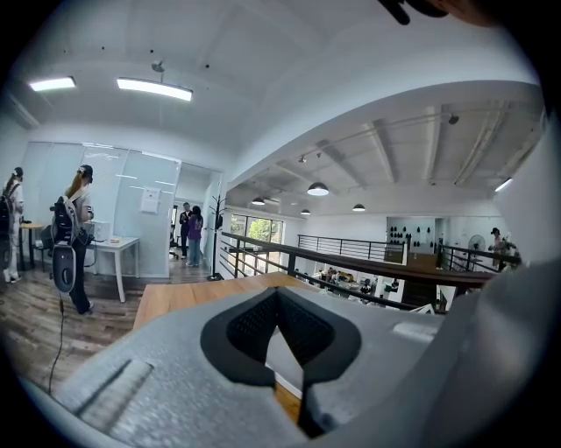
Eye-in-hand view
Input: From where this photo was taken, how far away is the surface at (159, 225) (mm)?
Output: Roughly 2048 mm.
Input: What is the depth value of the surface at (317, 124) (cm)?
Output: 109.6 cm, roughly.
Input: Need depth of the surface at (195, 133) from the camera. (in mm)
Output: It's about 2364 mm away.
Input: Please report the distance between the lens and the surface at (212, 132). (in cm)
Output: Estimated at 259.2 cm.
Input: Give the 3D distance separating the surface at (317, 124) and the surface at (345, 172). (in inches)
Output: Estimated: 156.6 in.
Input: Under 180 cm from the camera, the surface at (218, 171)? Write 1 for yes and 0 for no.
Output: 0
